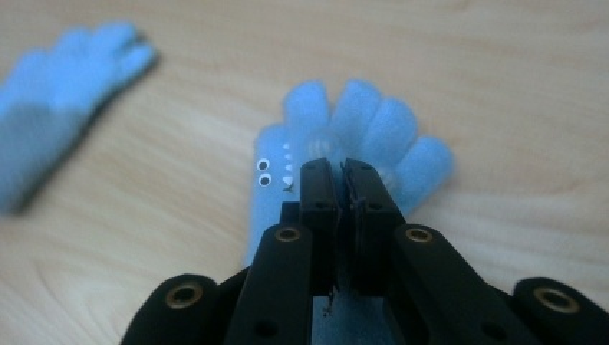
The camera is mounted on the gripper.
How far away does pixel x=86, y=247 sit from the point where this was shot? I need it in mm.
I'd estimate 141 millimeters.
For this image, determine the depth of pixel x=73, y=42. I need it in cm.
Roughly 19.2 centimeters from the viewpoint.
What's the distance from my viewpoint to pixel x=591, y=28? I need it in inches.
Somewhere near 6.6 inches.
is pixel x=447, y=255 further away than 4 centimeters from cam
yes
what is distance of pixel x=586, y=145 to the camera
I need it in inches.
About 5.4 inches from the camera.
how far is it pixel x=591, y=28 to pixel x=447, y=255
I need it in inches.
About 7.4 inches apart.
